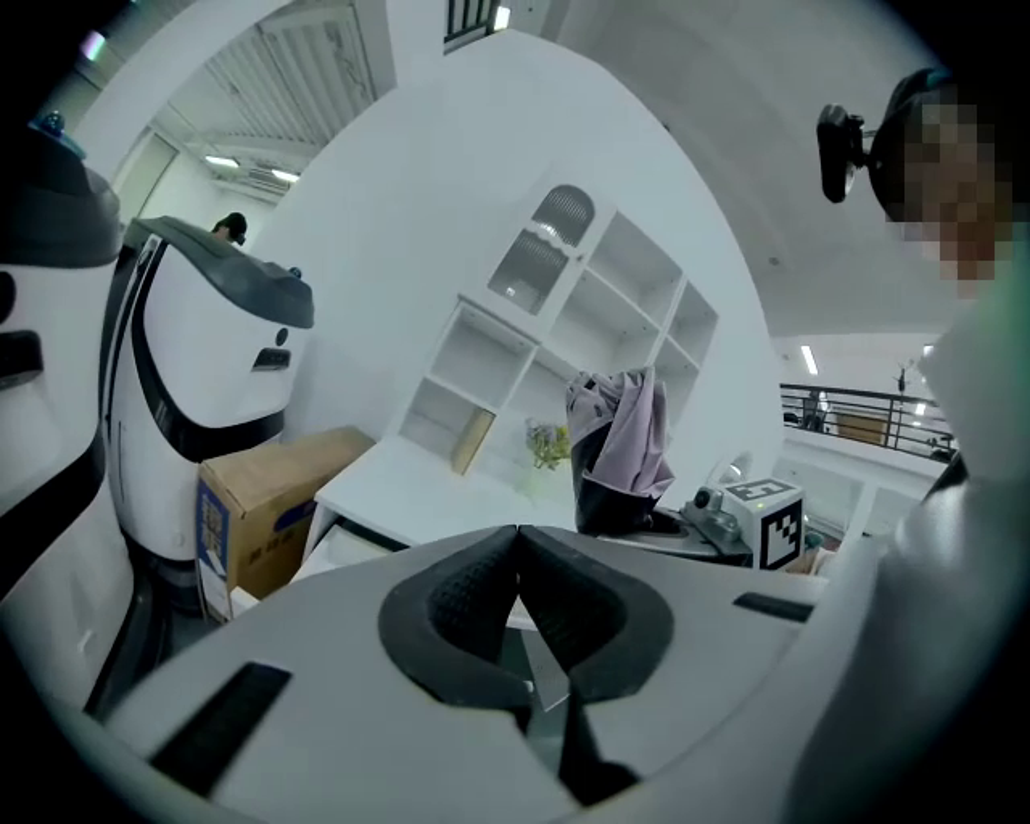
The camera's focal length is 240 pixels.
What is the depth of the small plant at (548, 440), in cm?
101.0
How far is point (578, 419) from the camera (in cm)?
19.6
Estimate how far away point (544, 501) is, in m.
1.031
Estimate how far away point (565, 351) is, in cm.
106.6
